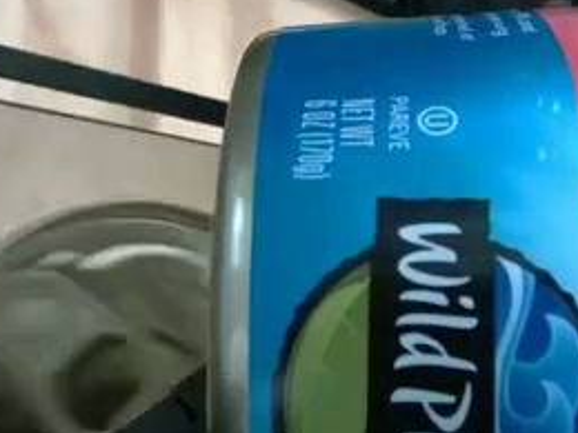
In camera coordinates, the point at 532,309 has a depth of 5.9 cm.
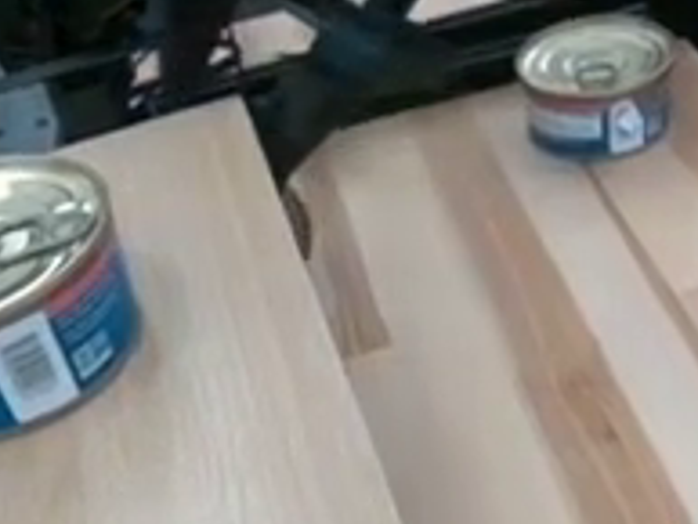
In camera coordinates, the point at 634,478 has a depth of 46.3 cm.
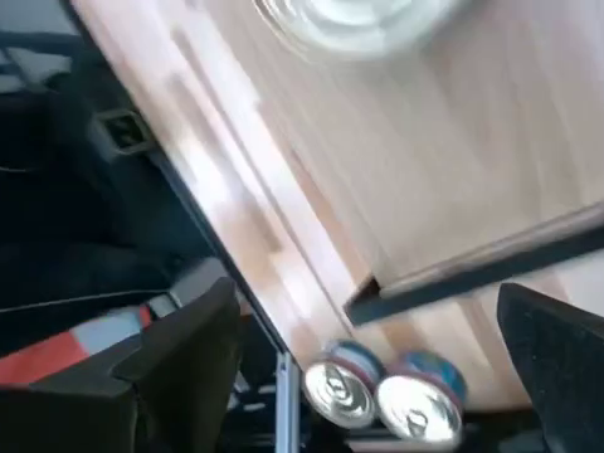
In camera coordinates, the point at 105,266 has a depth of 95.0 cm.
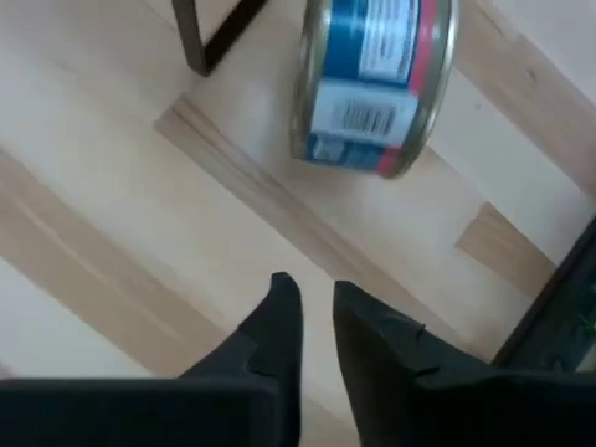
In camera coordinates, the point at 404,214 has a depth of 21.0 cm.
